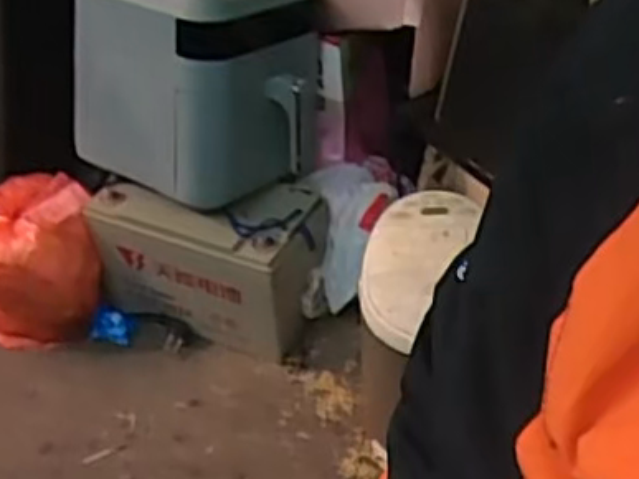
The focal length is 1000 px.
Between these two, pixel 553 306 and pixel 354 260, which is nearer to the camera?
pixel 553 306

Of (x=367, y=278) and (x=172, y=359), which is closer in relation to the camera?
(x=367, y=278)

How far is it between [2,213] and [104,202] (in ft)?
0.51

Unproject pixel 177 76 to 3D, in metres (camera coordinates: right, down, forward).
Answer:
(-0.195, -0.224, 1.378)

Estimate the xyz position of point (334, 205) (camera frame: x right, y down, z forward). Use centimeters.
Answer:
(2.3, -5.3, 155.8)

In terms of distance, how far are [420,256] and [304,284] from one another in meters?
0.33

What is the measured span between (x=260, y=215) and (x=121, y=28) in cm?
33.0

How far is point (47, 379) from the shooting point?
156.9cm

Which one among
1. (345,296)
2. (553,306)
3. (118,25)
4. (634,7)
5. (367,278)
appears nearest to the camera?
(634,7)

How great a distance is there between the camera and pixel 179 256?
150.9cm

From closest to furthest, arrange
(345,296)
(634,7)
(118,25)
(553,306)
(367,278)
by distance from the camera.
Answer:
(634,7) < (553,306) < (367,278) < (118,25) < (345,296)

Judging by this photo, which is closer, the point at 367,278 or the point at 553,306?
the point at 553,306

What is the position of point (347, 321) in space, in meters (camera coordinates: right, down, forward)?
(0.045, 0.130, 1.594)

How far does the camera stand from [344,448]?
1.44 meters

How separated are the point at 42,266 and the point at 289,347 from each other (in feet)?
1.32

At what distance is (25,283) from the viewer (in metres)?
1.51

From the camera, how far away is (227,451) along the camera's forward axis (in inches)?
57.03

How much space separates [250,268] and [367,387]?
259 millimetres

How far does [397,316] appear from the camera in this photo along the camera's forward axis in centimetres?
121.5

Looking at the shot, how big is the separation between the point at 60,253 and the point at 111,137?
0.20 metres

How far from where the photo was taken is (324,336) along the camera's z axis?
1591mm

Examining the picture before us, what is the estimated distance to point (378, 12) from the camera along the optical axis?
1.58m

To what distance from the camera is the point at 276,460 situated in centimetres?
143.3
